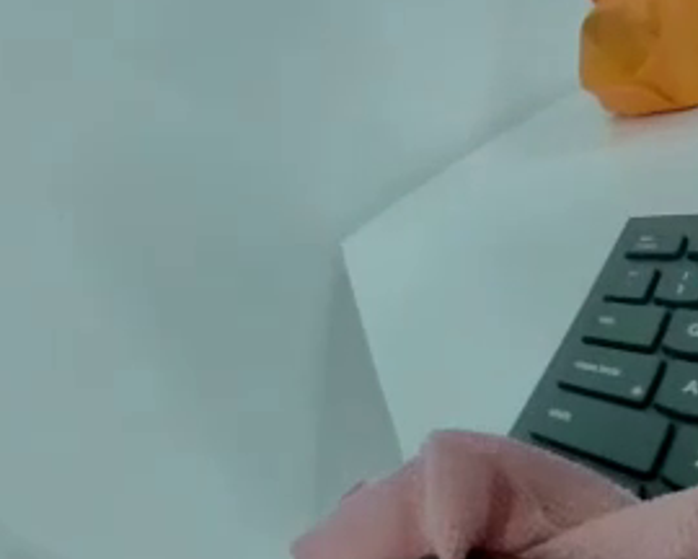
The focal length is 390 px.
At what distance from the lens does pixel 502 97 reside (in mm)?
580

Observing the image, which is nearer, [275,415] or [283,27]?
[283,27]

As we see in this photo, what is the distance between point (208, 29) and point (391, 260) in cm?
44.6

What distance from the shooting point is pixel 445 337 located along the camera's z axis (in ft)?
0.672

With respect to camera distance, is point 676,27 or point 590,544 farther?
point 676,27

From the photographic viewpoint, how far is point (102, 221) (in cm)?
57.5

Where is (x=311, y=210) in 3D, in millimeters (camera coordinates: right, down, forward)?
(-57, -103, 612)

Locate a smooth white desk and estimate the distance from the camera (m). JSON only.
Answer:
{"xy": [458, 265], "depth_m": 0.271}

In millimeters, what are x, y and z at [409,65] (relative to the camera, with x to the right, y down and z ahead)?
(77, -321, 571)

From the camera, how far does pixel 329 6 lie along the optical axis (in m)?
0.547

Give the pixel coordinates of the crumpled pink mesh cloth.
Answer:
(580, 518)

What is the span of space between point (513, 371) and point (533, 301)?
47 millimetres

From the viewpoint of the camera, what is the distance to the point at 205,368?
64.5 cm

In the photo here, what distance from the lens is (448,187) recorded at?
0.479 m

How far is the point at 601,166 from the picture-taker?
26.2 cm

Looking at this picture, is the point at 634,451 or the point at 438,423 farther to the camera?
the point at 438,423

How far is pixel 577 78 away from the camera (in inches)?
22.50

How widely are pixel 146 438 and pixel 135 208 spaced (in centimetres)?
38.7

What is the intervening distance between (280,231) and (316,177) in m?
0.096
